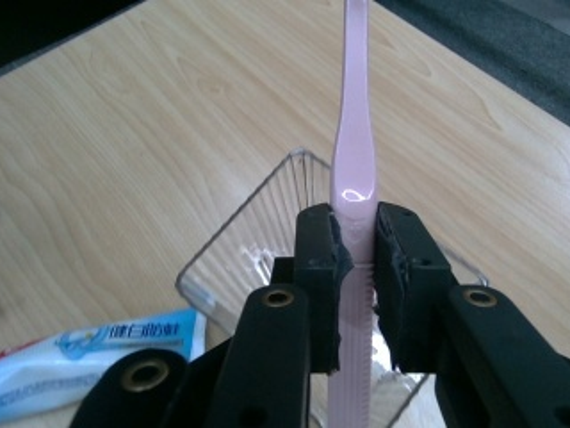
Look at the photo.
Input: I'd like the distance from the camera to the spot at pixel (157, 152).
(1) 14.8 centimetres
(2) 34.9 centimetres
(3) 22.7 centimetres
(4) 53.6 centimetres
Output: 2
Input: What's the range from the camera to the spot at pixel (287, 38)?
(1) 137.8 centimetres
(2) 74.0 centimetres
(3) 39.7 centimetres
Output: 3
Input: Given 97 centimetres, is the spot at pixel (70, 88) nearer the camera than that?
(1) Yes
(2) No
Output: 1
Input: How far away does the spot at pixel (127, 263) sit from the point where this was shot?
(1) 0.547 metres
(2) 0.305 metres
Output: 2
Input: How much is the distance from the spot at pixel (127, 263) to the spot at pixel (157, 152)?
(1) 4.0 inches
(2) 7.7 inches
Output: 1
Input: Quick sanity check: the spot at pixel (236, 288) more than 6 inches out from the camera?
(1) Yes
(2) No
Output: 1
